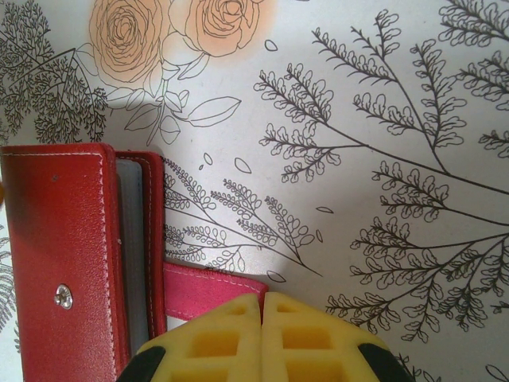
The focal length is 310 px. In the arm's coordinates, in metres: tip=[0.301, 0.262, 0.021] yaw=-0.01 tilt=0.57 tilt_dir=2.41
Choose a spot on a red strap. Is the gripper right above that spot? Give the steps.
Red strap: at (195, 290)
Where the gripper would land: (271, 298)
Offset right in the picture: about -0.028 m
Offset up in the picture: about -0.001 m
Picture right, in the arm's axes = (cos(yaw), sin(yaw)) = (cos(-0.01), sin(-0.01)) = (1.000, -0.010)
Picture up, in the arm's axes = (-sin(yaw), cos(yaw)) = (0.010, 1.000)
Move = offset right * picture right + offset up * picture up = -0.028 * (1.000, -0.010) + (-0.001) * (0.010, 1.000) = (-0.028, -0.001) m
New position = tip + move = (0.301, 0.262) + (-0.028, -0.001) = (0.273, 0.261) m
Length of the move = sqrt((-0.028)^2 + (-0.001)^2) = 0.028 m
Lined up (within 0.02 m)? 0.028 >= 0.02, so no
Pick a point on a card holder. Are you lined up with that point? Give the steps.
Card holder: at (60, 186)
Where the gripper would land: (271, 298)
Offset right in the picture: about -0.060 m
Offset up in the picture: about 0.037 m
Picture right, in the arm's axes = (cos(yaw), sin(yaw)) = (cos(-0.01), sin(-0.01)) = (1.000, -0.010)
Picture up, in the arm's axes = (-sin(yaw), cos(yaw)) = (0.010, 1.000)
Move = offset right * picture right + offset up * picture up = -0.060 * (1.000, -0.010) + 0.037 * (0.010, 1.000) = (-0.060, 0.038) m
New position = tip + move = (0.301, 0.262) + (-0.060, 0.038) = (0.241, 0.300) m
Length of the move = sqrt((-0.060)^2 + 0.038^2) = 0.071 m
Lined up (within 0.02 m)? 0.071 >= 0.02, so no
